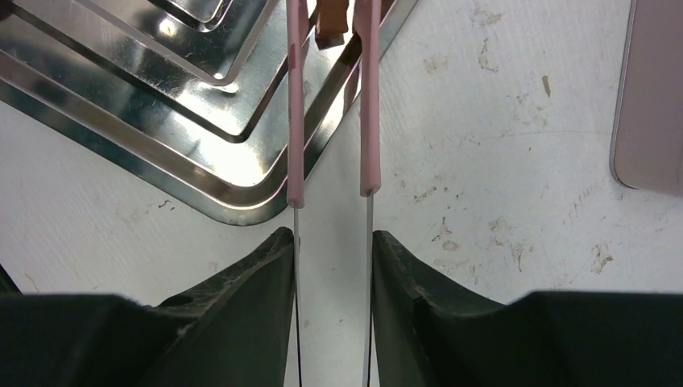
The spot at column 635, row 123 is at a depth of 20.0cm.
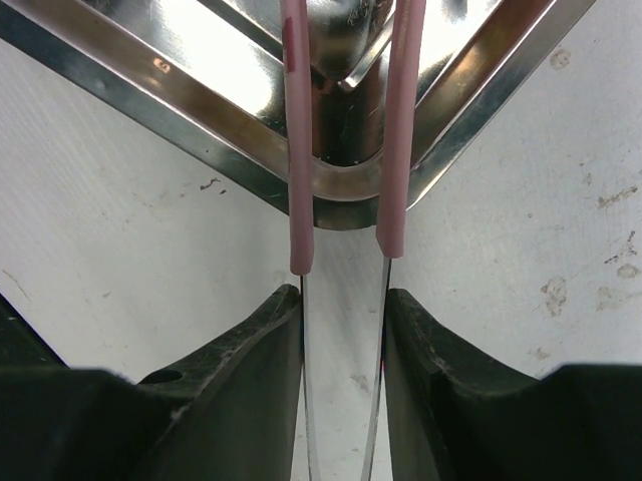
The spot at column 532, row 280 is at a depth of 18.3cm.
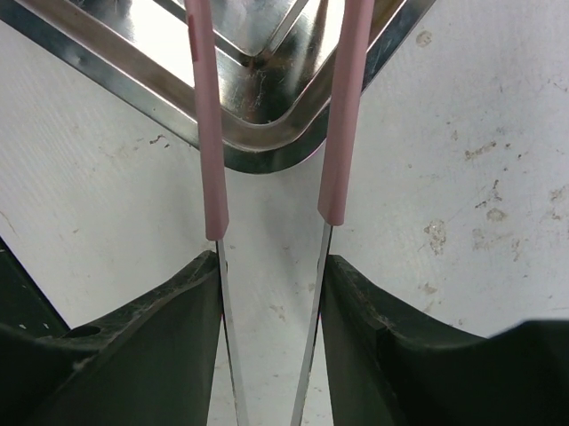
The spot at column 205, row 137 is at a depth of 11.6cm.
